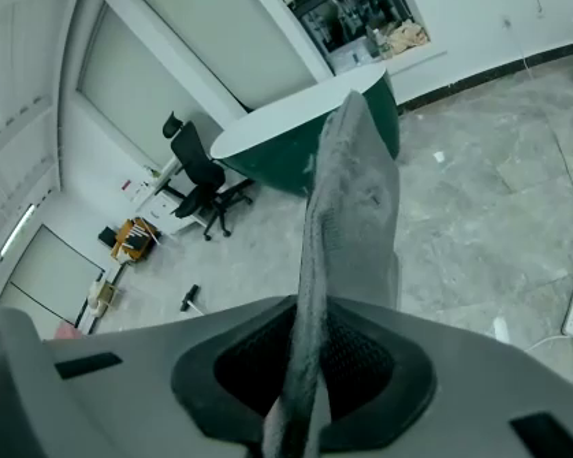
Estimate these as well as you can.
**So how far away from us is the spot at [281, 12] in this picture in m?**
0.95

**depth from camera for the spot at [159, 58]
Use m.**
1.31

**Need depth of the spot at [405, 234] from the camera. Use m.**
0.86

